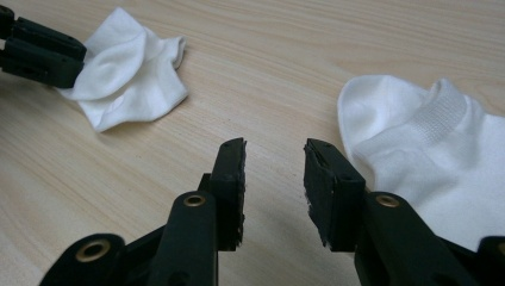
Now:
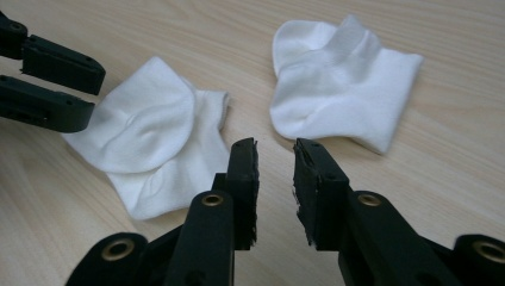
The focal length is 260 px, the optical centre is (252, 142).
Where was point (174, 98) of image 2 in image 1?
[131, 38]
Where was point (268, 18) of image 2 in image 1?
out of view
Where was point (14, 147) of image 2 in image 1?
out of view
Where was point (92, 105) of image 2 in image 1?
moved
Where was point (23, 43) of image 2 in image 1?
moved
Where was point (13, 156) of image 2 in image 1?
out of view
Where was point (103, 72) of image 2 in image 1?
moved
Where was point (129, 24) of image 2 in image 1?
out of view
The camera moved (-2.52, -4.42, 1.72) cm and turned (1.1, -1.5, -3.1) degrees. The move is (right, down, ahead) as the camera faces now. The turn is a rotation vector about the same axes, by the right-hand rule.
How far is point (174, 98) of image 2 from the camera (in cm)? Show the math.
In image 1: (131, 38)
Lens distortion: small
Without the rotation = (131, 38) rotated by (-1.1, 1.5, 3.1) degrees = (146, 39)
Shift in y = 39 - 98 = -59 px
Pixels from centre = 39 - 142 = -103 px
Depth = (focal length · move down - pixels from centre · move ahead) / shift = (260 · (-4.42) - (-103) · 1.72) / (-59) = (-1149.2 - (-177.16)) / (-59) = -972.04 / (-59) = 16.5 cm
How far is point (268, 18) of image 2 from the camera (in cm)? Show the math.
In image 1: out of view, so can't triangulate
Estimated depth ≈ 23.2 cm
